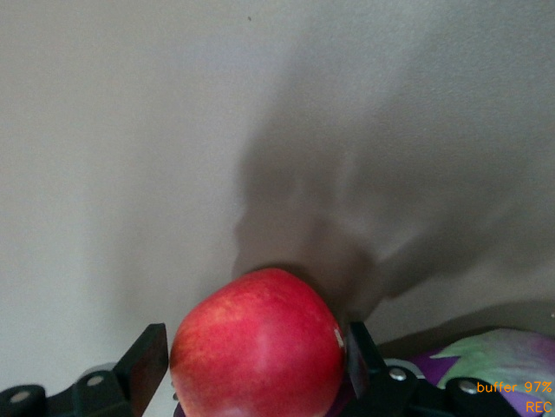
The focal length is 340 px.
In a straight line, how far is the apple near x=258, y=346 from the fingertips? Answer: 4.1 cm
